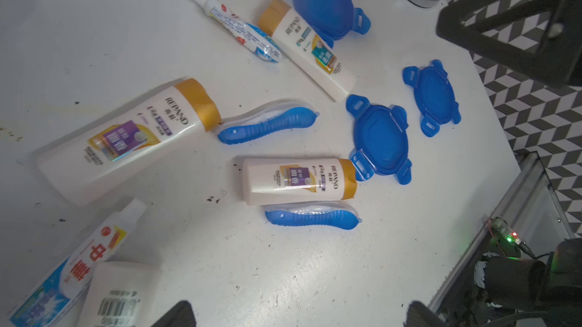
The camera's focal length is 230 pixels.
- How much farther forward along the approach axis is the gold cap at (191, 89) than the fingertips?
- 141 mm.
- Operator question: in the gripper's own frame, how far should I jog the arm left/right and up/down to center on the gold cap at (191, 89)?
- 80 mm to the left, then 60 mm up.
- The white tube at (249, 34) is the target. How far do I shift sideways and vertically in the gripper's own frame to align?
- 38 mm to the left, then 100 mm up.
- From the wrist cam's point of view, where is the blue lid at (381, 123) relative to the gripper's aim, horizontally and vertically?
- 123 mm to the right, then 5 mm up.
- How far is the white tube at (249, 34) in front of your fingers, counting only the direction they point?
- 207 mm.
